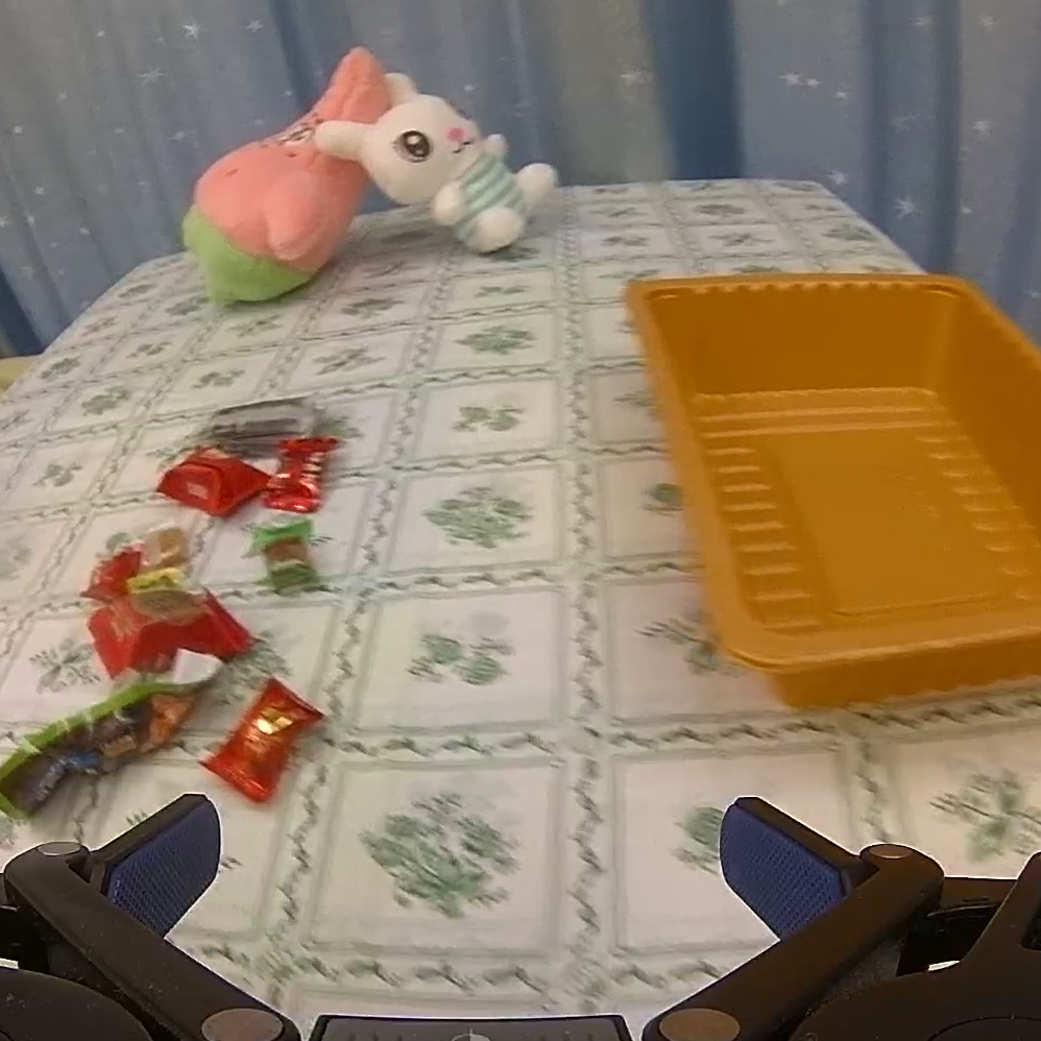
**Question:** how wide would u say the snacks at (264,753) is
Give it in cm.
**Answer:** 2.5 centimeters

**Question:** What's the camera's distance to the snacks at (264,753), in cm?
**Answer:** 28.3 centimeters

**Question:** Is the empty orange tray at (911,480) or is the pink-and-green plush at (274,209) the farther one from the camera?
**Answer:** the pink-and-green plush

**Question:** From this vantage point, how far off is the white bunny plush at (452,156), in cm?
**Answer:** 55.7 centimeters

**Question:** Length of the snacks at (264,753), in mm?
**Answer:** 44 millimeters

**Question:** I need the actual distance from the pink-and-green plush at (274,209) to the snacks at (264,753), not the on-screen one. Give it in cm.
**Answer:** 44.7 centimeters

